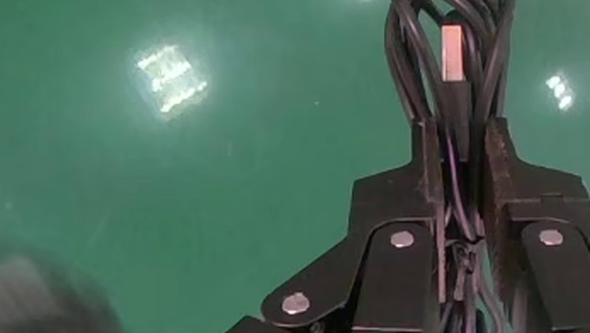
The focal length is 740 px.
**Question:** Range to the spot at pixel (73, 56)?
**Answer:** ~0.570m

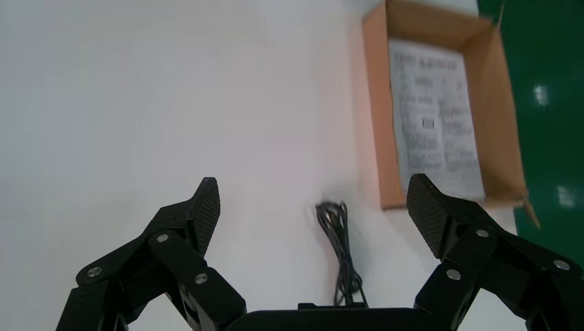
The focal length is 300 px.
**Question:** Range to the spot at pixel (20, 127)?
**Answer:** ~0.236m

